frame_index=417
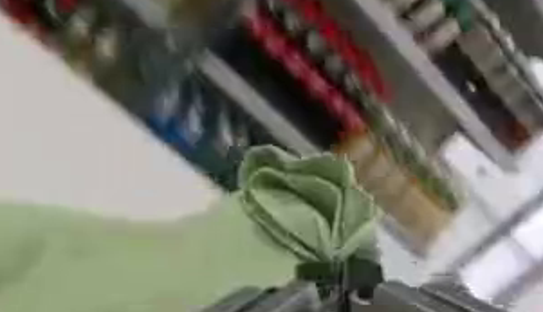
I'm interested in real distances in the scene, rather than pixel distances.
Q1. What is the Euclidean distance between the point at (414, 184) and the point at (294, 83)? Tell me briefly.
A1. About 46 centimetres apart.

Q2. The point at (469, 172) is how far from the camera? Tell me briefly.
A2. Looks like 234 centimetres.

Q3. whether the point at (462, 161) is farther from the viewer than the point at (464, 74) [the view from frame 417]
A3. yes

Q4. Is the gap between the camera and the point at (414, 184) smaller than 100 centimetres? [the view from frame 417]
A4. no

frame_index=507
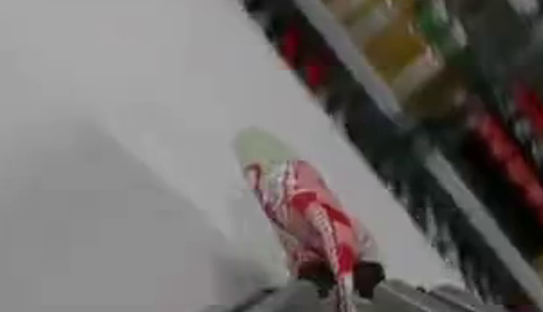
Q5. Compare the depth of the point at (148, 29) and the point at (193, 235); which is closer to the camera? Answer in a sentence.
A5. The point at (193, 235) is nearer.

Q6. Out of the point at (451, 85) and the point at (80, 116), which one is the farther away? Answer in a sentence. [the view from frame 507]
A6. The point at (451, 85) sits farther back.

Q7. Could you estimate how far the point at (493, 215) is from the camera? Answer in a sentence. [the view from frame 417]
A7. I'd estimate 254 centimetres.

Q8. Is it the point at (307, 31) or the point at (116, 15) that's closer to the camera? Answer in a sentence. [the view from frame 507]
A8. The point at (116, 15) is in front.

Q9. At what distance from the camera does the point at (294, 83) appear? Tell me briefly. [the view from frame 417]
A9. Close to 143 centimetres.

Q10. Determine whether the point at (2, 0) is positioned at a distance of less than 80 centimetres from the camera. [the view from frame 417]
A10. no

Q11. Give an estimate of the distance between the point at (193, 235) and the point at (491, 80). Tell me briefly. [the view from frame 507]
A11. Somewhere around 100 centimetres.

